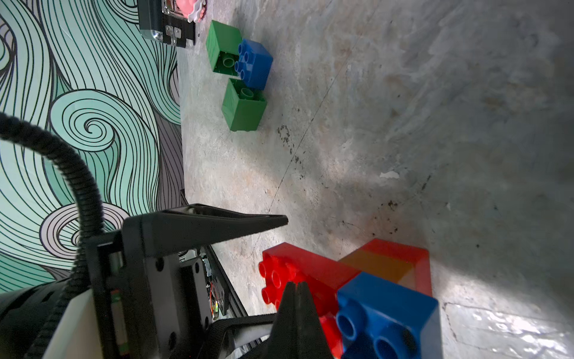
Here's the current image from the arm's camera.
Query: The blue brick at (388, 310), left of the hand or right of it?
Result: right
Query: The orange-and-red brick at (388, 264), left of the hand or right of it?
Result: right
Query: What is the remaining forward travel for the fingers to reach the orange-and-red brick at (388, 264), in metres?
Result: 0.011
